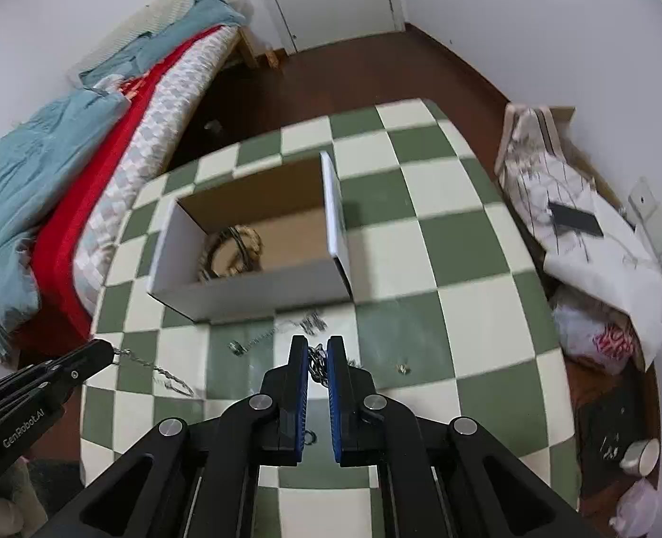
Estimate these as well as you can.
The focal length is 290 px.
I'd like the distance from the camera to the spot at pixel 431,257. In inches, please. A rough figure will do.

10

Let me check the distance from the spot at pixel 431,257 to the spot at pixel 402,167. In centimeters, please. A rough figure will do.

13

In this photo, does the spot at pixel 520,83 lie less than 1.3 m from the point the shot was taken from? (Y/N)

Y

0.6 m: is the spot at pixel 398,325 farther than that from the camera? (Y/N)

N

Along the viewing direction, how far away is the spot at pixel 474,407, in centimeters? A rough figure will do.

19

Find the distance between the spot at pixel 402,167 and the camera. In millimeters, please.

329

